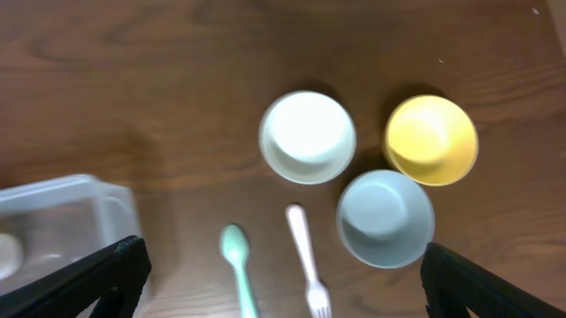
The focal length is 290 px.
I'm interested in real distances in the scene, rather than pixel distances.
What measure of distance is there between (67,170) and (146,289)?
0.649 feet

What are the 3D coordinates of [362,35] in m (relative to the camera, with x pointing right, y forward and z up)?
(0.125, 0.436, 0.186)

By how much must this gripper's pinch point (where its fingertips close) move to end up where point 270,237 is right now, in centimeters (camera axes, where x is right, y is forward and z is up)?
(-1.4, 29.9, -7.4)

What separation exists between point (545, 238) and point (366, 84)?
1.100ft

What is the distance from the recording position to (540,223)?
16.04 inches

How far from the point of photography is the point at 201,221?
0.393m

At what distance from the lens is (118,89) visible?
0.412 m

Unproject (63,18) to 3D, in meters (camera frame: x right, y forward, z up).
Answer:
(-0.323, 0.423, 0.208)

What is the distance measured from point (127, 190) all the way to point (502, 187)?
534 millimetres

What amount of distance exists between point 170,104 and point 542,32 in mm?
583

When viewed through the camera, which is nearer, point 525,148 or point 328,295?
point 328,295

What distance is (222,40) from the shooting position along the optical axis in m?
0.427

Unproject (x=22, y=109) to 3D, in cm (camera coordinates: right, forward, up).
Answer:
(-36.7, 40.4, 6.8)

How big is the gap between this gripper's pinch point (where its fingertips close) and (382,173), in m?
0.308

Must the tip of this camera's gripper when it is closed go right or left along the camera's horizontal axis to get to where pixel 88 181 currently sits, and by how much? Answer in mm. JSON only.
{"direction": "left", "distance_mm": 209}

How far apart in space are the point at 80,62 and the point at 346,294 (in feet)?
1.649

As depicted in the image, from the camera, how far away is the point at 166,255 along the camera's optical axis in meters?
0.386

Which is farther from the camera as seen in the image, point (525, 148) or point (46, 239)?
point (525, 148)

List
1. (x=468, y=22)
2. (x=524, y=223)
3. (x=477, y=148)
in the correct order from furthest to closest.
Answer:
(x=468, y=22)
(x=524, y=223)
(x=477, y=148)

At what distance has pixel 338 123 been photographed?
1.269ft

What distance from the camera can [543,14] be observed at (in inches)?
17.74

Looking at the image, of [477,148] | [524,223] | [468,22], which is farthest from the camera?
[468,22]

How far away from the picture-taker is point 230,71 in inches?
16.59

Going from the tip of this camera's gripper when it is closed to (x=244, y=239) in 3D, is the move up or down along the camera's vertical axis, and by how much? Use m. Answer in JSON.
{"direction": "down", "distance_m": 0.076}

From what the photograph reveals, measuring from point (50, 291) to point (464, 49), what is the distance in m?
0.542

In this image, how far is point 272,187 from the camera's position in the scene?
1.319 ft

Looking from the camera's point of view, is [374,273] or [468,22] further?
[468,22]
